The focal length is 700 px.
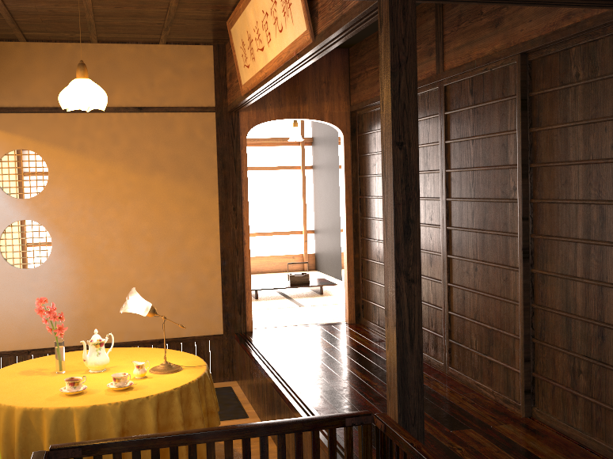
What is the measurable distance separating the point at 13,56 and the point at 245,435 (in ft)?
15.0

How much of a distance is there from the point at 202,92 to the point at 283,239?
29.7 ft

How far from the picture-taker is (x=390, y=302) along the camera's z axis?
103 inches

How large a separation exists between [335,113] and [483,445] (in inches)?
147

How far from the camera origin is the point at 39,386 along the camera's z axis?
386 cm

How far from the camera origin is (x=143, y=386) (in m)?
3.82

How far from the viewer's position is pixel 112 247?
6073 millimetres

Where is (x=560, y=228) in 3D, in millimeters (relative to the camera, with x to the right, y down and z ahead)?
(1304, -6, 3641)

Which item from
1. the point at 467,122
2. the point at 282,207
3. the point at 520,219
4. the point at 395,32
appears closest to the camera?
the point at 395,32

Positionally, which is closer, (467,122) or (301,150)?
(467,122)

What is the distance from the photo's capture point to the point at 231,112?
627 cm

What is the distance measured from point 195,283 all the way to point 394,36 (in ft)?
13.6

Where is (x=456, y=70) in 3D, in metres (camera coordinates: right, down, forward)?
(0.96, -1.02, 4.49)

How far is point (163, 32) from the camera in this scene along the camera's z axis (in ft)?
18.4

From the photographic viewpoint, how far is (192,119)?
6.19m

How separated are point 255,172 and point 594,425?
11.9 meters

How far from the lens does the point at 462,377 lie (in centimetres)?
462

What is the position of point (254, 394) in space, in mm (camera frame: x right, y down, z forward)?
(-408, 1297, 5519)

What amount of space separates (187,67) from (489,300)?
3405mm

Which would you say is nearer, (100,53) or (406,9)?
(406,9)

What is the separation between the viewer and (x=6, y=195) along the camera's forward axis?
583 cm

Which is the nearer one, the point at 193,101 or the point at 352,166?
the point at 193,101

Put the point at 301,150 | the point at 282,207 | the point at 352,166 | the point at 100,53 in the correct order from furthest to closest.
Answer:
the point at 282,207 → the point at 301,150 → the point at 352,166 → the point at 100,53
